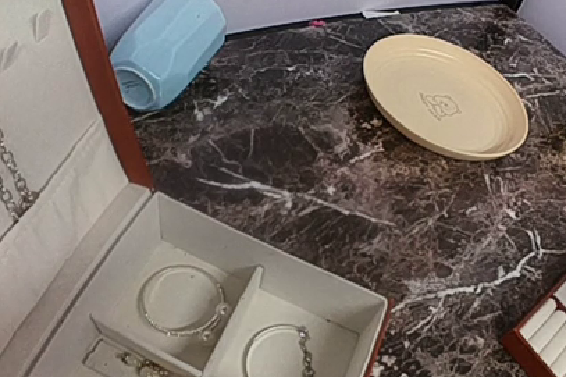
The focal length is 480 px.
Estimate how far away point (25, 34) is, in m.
0.180
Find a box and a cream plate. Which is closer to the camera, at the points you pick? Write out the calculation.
Box: at (38, 341), depth ~ 21.2 cm
Cream plate: at (440, 93), depth ~ 53.9 cm
Comparison: 21.2 < 53.9
Closer to the camera: box
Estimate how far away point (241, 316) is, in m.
0.299
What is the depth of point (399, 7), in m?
0.694
